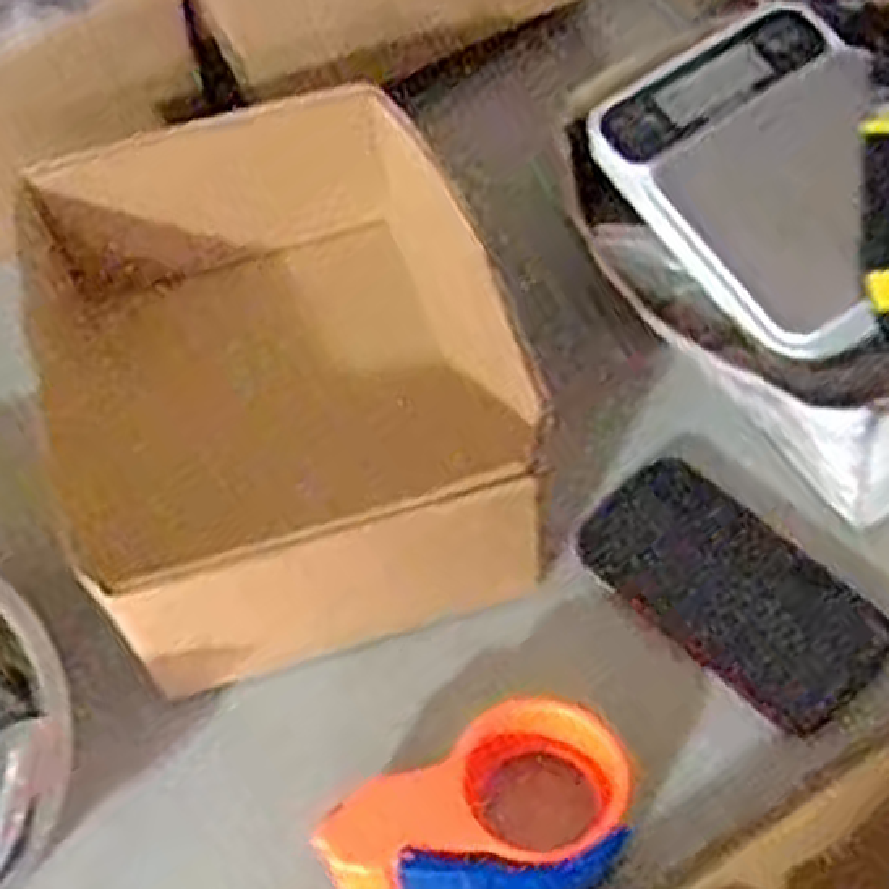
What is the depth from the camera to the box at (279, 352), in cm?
70.0
